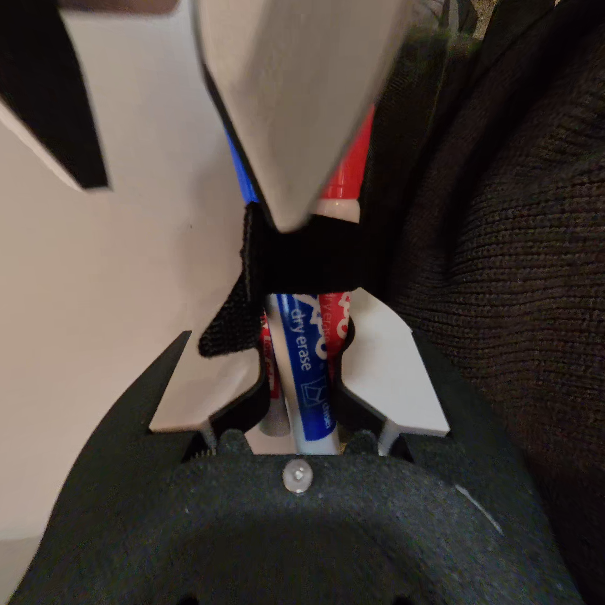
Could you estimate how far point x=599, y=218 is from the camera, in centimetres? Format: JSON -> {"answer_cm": 11.6}
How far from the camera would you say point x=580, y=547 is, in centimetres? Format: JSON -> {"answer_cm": 14.6}
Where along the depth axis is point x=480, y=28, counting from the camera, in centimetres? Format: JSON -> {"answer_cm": 77.2}
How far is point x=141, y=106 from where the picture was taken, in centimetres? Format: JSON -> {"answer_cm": 12.3}
